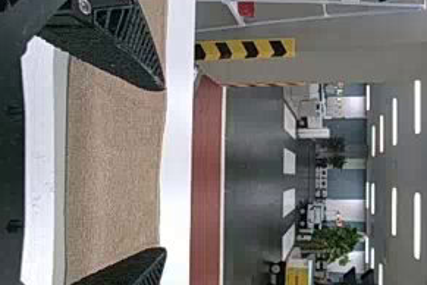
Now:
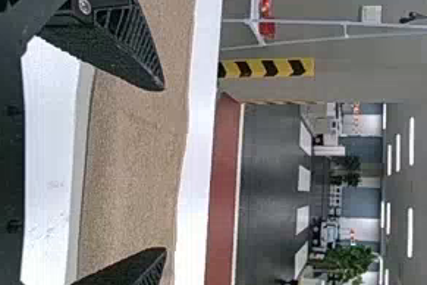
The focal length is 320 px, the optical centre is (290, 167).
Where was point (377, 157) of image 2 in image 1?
[362, 139]
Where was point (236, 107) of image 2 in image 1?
[218, 91]
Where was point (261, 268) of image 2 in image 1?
[250, 250]
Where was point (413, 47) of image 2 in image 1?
[392, 26]
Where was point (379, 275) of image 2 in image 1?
[365, 253]
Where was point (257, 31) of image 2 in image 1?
[236, 11]
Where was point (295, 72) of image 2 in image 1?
[276, 53]
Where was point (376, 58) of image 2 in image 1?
[356, 37]
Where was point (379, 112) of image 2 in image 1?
[362, 93]
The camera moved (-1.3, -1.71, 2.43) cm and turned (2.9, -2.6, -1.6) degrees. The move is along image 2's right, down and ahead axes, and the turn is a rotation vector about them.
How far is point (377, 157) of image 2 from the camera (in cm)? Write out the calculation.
Same point in image 1: (362, 139)
Lens distortion: small
Corrected for the turn = (362, 139) rotated by (-2.9, 2.6, 1.6) degrees = (378, 157)
Shift in x = 378 - 377 = 1 px, too small to triangulate
Estimated depth ≈ 1118.0 cm
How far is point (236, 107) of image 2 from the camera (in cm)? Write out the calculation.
Same point in image 1: (218, 91)
Lens distortion: small
Corrected for the turn = (218, 91) rotated by (-2.9, 2.6, 1.6) degrees = (236, 107)
Shift in x = 236 - 236 = 0 px, too small to triangulate
Estimated depth ≈ 306.0 cm
